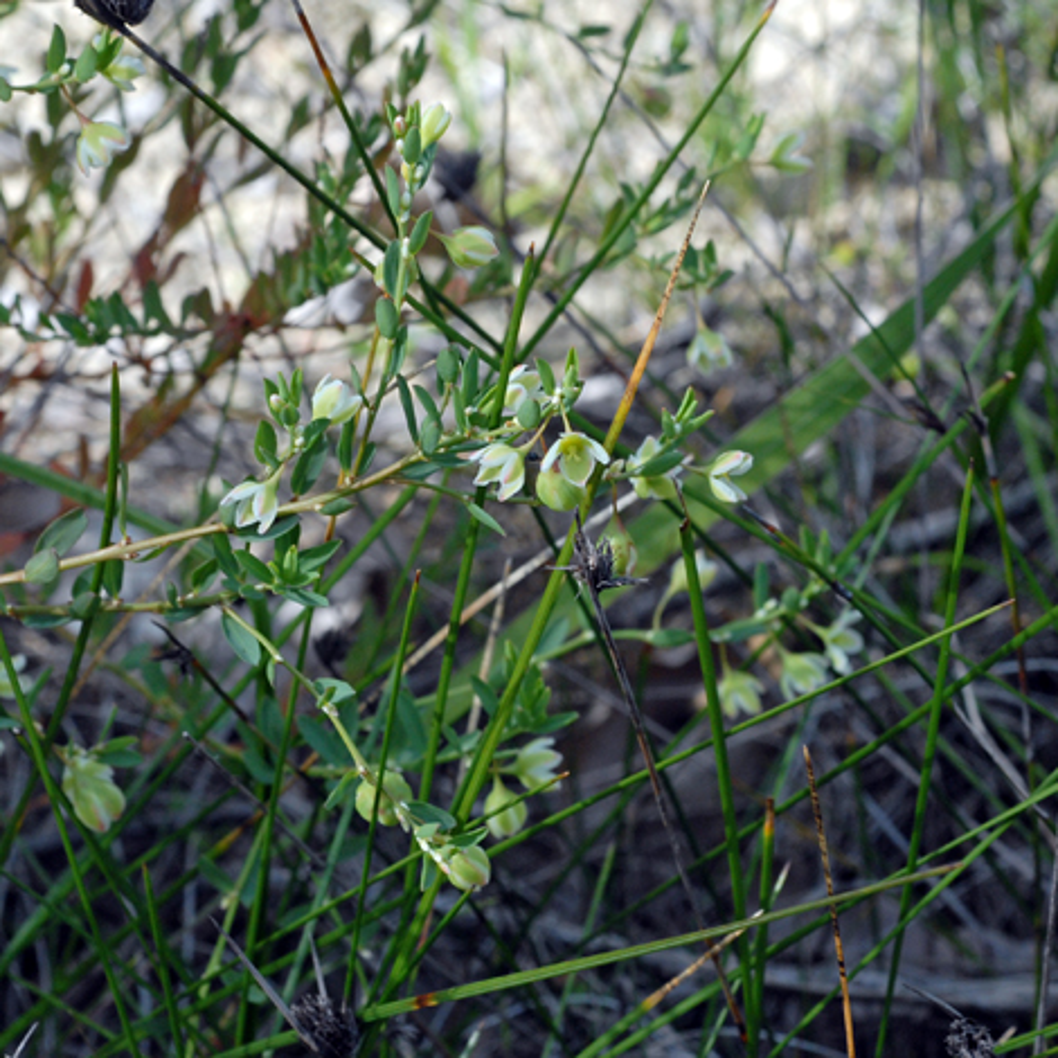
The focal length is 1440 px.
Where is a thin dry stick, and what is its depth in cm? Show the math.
Location: (597, 581)
Edge pixels: (579, 514), (746, 1041)
Apparent size = sqrt((746 - 579)^2 + (1041 - 514)^2) = 553 px
Real size: about 21.4 cm
Depth = focal length * real size / apparent size = 1440 * 21.4 / 553 = 55.7 cm
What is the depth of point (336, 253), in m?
0.795
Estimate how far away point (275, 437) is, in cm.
57.9
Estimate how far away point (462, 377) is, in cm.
57.9
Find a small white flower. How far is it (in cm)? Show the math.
Location: (91, 788)
Edge pixels: (70, 746), (109, 829)
Apparent size = sqrt((109 - 70)^2 + (829 - 746)^2) = 92 px
Real size: about 4.2 cm
Depth = focal length * real size / apparent size = 1440 * 4.2 / 92 = 65.7 cm
